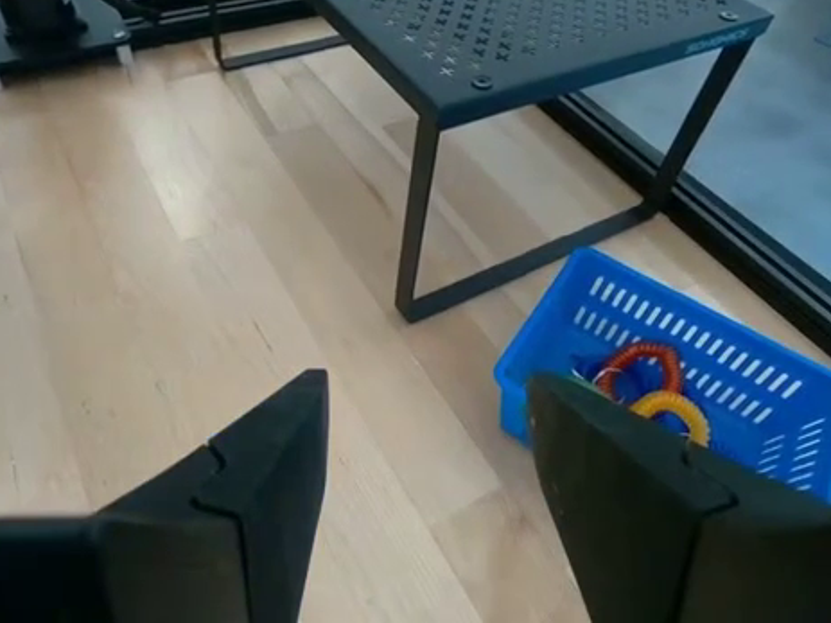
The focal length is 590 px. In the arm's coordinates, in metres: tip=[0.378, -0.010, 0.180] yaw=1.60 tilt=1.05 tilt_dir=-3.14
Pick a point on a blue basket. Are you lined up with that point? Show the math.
Blue basket: pixel (774, 401)
Going straight down, the gripper lands at: (380, 618)
Error right in the image ≈ 0.213 m
Error up in the image ≈ 0.104 m
Image right, in the arm's axes = (cos(yaw), sin(yaw)) = (cos(1.60), sin(1.60)) = (-0.029, 1.000)
Image up, in the arm's axes = (-sin(yaw), cos(yaw)) = (-1.000, -0.029)
Move = error right · image right + error up · image up = 0.213 · (-0.029, 1.000) + 0.104 · (-1.000, -0.029) = (-0.110, 0.210) m
Target = tip + move = (0.378, -0.010) + (-0.110, 0.210) = (0.268, 0.200) m
Length of the move = √((-0.110)² + 0.210²) = 0.237 m
Lined up (within 0.02 m)? 0.237 ≥ 0.02, so no
